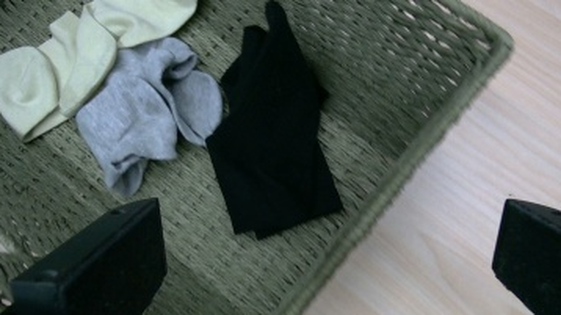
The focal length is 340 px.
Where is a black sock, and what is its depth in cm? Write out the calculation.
Position in the image: (273, 141)
Endpoints: (242, 44), (300, 223)
Apparent size = sqrt((300 - 242)^2 + (223 - 44)^2) = 188 px
Real size: about 14.7 cm
Depth = focal length * real size / apparent size = 340 * 14.7 / 188 = 26.6 cm
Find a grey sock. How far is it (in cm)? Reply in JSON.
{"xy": [143, 110], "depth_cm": 26.8}
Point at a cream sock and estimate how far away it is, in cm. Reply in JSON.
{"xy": [61, 63], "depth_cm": 29.7}
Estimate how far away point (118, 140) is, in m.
0.26
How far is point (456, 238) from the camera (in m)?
0.27
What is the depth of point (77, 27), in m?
0.29
